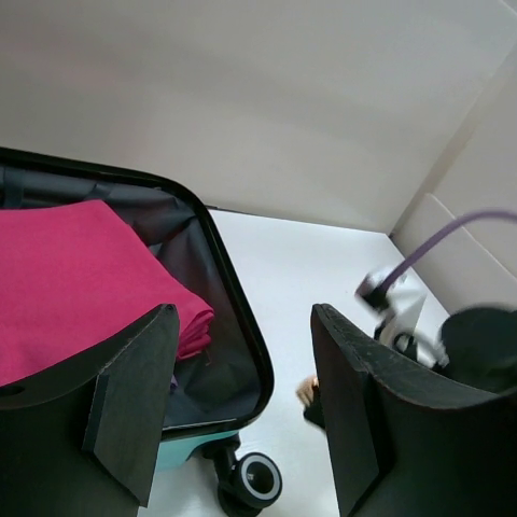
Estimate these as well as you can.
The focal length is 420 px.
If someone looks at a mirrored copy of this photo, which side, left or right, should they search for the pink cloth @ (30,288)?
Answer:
right
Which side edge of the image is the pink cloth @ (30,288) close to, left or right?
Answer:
left
